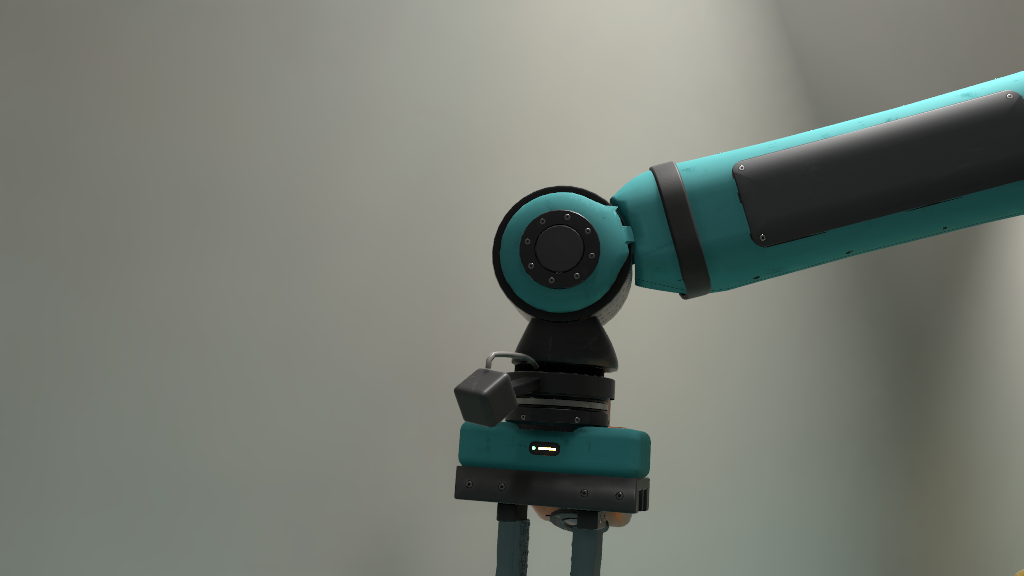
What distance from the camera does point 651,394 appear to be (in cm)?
85.3

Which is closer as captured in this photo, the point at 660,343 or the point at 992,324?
the point at 660,343

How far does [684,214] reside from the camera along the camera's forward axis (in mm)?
566

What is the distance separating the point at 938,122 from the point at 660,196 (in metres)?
0.166

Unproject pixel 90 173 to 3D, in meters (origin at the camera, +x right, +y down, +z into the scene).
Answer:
(-0.225, -0.061, 0.511)

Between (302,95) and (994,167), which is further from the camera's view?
(302,95)

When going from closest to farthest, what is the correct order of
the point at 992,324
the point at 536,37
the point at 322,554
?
the point at 322,554 → the point at 536,37 → the point at 992,324

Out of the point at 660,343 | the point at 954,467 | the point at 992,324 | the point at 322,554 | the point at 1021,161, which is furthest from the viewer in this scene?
the point at 992,324

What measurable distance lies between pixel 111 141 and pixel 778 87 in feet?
2.488

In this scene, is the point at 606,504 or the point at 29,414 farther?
the point at 606,504

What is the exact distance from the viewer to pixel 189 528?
537 millimetres

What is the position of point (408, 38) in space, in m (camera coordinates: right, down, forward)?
(-0.073, -0.177, 0.678)

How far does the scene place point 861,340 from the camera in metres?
1.164

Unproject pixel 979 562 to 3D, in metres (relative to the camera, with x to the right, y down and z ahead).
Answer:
(0.680, 0.399, 1.391)

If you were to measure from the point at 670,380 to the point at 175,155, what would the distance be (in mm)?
498

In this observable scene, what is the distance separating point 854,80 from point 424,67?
2.365 ft

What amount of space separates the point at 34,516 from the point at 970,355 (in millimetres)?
1320

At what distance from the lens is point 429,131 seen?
0.686 m

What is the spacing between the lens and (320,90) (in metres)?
0.621

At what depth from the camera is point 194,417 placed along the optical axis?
54.3cm

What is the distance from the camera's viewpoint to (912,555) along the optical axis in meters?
1.226

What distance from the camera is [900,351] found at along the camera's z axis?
124.4cm

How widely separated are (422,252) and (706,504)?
0.407 m
